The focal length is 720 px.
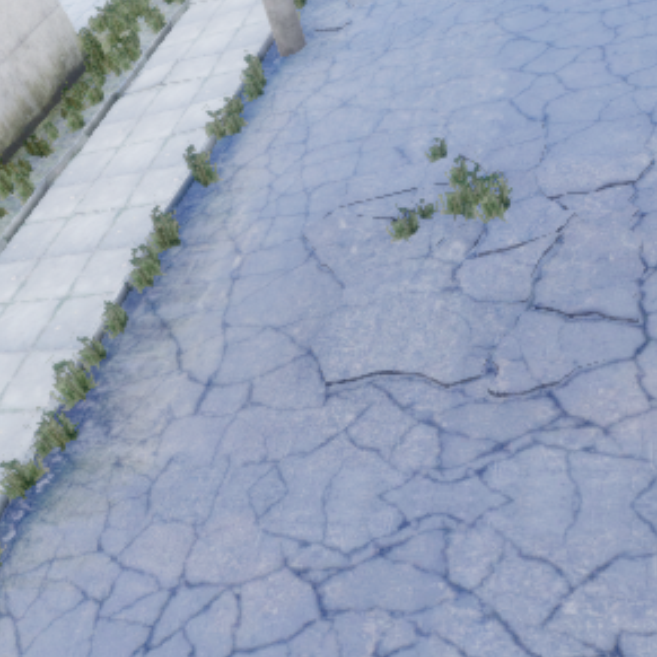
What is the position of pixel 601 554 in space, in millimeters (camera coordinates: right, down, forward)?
(1885, 1587, 4971)

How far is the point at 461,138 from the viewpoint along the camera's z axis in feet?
31.3

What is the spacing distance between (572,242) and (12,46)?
11979mm

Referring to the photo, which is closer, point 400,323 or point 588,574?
point 588,574

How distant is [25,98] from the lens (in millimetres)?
14658

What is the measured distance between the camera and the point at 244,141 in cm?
1143

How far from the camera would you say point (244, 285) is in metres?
8.63

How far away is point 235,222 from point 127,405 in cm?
319

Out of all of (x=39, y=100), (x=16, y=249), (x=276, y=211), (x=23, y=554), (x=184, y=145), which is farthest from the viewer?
(x=39, y=100)

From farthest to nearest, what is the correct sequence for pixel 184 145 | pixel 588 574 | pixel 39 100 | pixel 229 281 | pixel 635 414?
pixel 39 100
pixel 184 145
pixel 229 281
pixel 635 414
pixel 588 574

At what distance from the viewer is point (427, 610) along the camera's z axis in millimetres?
4995

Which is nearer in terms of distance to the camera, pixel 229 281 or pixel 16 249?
pixel 229 281

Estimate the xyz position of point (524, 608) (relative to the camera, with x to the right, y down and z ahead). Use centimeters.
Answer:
(134, 193, 482)

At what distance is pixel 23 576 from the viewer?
20.6 feet

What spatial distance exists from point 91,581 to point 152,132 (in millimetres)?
8833

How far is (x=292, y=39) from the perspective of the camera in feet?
43.3

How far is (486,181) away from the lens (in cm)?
820

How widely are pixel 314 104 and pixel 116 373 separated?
18.5 feet

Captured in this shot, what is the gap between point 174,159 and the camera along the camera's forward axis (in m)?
11.8

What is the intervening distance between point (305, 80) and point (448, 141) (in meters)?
3.71

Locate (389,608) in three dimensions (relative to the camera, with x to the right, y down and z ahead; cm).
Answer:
(44, 206, 509)

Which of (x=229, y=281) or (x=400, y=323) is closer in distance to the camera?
(x=400, y=323)

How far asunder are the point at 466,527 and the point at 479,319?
2301 mm
